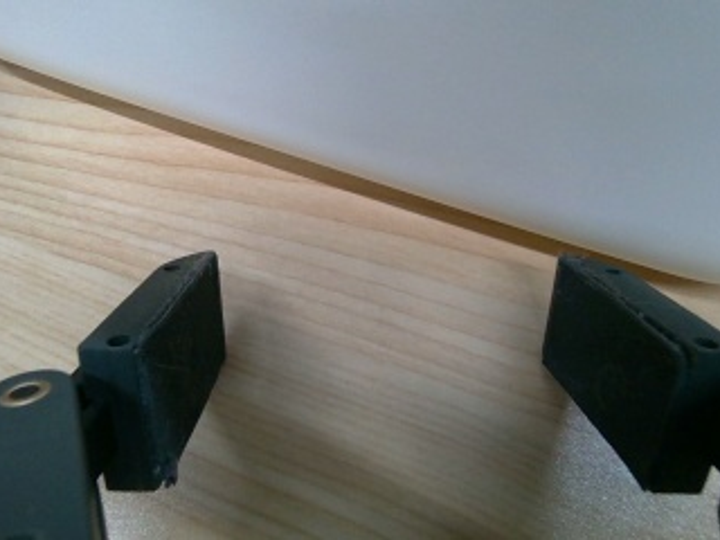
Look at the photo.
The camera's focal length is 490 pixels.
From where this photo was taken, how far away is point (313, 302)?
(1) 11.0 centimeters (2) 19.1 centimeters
(1) 11.0 centimeters
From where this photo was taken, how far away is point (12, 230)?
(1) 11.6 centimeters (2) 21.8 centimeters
(1) 11.6 centimeters
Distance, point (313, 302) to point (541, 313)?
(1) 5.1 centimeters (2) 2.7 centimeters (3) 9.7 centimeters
(1) 5.1 centimeters
